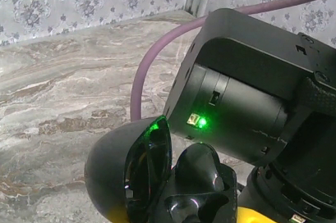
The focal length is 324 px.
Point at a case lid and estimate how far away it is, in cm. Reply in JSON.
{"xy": [117, 172], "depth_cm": 6.9}
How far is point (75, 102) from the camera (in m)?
0.462
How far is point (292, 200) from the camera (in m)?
0.184
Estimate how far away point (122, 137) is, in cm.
7.7
